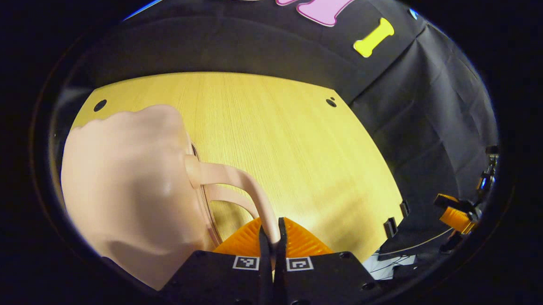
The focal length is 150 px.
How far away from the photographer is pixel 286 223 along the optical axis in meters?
0.12

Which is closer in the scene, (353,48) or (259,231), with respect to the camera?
(259,231)

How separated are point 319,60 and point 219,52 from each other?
343 millimetres

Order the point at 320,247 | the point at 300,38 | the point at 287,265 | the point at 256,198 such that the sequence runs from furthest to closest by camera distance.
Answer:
the point at 300,38 > the point at 256,198 > the point at 320,247 > the point at 287,265

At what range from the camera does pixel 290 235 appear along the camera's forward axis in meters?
0.10

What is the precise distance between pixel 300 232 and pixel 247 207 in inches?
3.31

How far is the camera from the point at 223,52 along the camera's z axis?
1.063 feet

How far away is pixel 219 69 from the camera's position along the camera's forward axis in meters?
0.39

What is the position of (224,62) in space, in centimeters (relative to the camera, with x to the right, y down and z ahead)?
(-14.7, -30.6, 36.7)

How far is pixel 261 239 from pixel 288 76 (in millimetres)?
581

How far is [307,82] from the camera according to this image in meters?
0.56

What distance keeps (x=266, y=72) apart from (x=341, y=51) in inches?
11.73

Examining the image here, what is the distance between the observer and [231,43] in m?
0.29

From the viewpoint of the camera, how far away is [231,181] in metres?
0.12

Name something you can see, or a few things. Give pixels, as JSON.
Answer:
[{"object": "pink suitcase", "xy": [125, 181]}]

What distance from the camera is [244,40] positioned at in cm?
29.9

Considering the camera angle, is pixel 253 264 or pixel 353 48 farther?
pixel 353 48

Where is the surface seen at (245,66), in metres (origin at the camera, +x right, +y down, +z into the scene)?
(-0.087, -0.312, 0.410)
